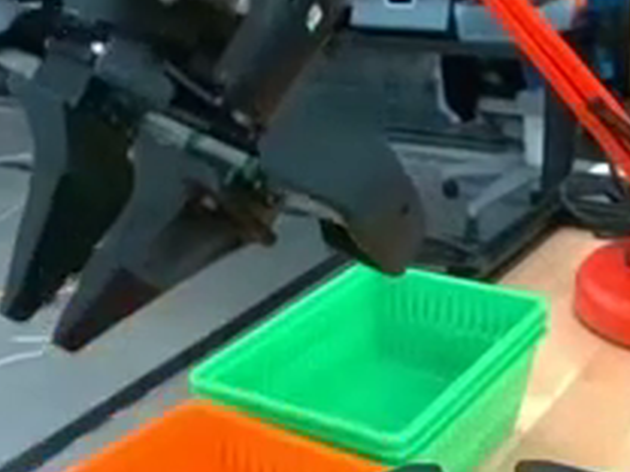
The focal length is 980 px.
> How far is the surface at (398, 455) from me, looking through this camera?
38.7 centimetres
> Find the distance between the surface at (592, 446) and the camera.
49.6 centimetres
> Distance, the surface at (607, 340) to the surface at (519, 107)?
248.8 centimetres
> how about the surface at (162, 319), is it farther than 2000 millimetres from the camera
Yes
